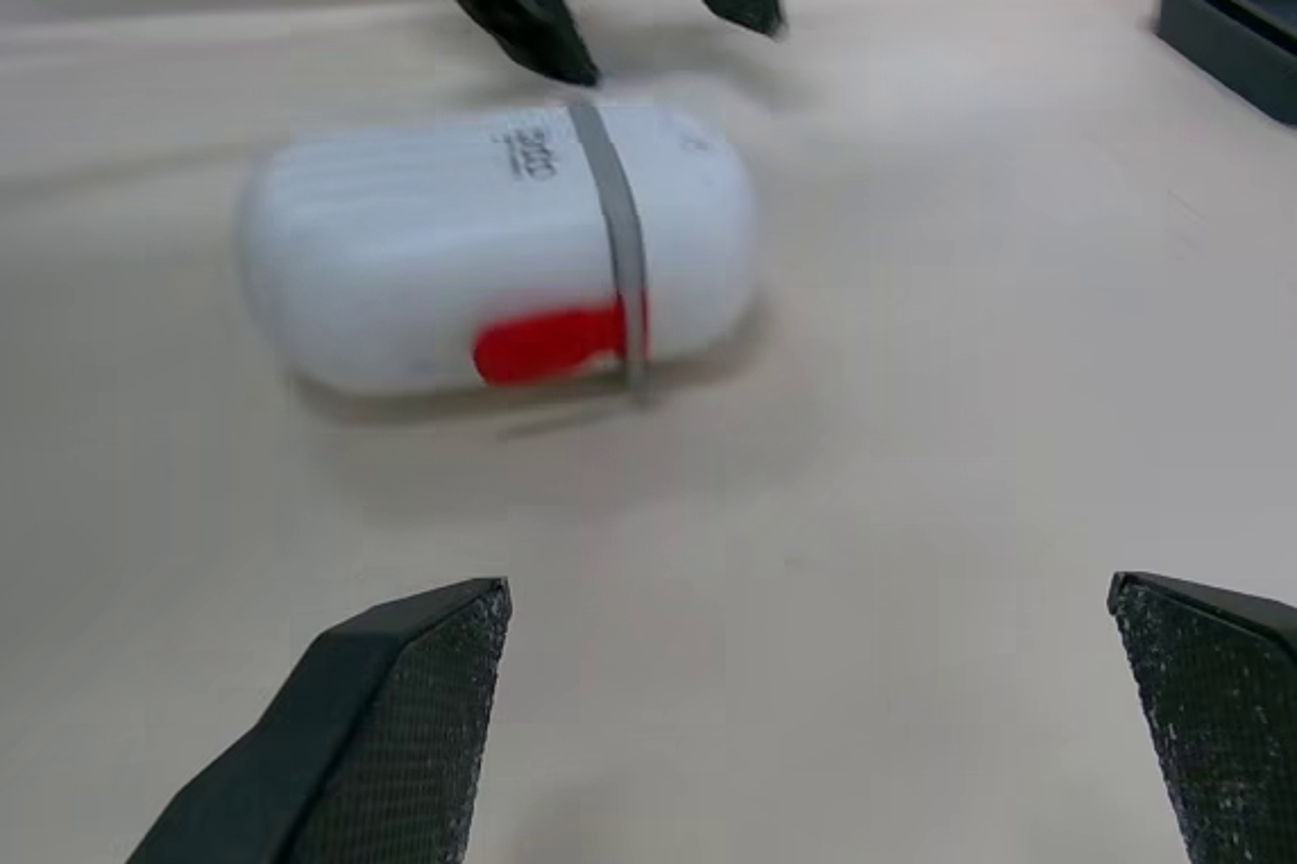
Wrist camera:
**Question:** What would the case measure tip to tip?
**Answer:** 105 mm

**Question:** Estimate the distance from the camera to the case.
**Answer:** 170 mm

